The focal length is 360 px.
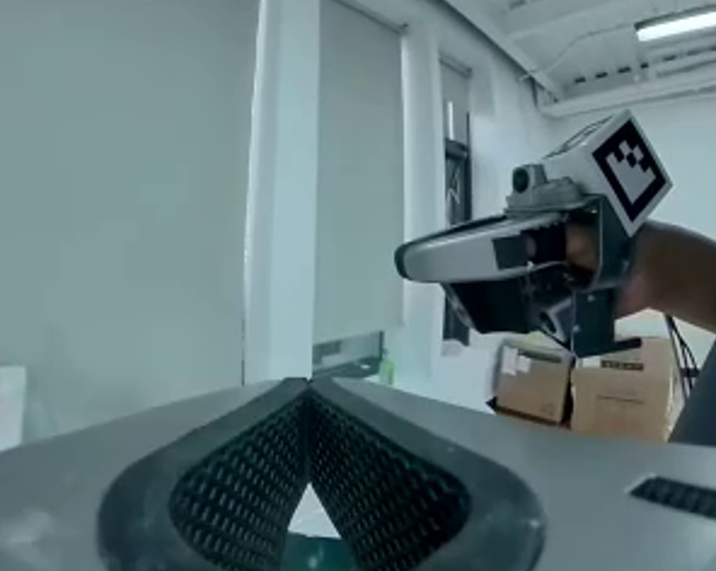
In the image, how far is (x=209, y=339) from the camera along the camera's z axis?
54.11 inches

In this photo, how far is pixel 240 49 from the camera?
127.2 cm

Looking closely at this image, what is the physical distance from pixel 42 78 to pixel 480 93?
2.834m

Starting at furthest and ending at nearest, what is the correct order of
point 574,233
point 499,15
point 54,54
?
point 499,15
point 54,54
point 574,233

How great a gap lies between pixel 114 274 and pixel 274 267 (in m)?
0.574

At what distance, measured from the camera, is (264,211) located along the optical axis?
1346 millimetres

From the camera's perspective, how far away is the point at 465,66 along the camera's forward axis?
8.377 feet

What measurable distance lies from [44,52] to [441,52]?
8.150ft

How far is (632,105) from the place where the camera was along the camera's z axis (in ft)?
9.992

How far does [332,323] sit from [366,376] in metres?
0.500

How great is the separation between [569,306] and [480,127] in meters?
2.823

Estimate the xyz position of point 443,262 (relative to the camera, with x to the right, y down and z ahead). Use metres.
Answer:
(0.051, -0.013, 0.218)

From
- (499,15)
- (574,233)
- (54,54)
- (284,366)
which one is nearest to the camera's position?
(574,233)

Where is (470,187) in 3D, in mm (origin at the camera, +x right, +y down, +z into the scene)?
(889, -734, 2757)

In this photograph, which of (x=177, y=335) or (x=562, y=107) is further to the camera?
(x=562, y=107)

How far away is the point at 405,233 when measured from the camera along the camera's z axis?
7.015ft

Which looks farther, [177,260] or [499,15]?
[499,15]

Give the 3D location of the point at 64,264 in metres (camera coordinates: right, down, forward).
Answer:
(-0.937, -0.025, 0.956)

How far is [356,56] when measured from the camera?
5.723ft

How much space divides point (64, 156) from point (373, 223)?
1.487 meters

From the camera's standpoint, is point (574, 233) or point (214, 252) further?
point (214, 252)

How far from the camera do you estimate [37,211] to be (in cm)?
86.7

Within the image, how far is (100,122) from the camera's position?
95.4 cm
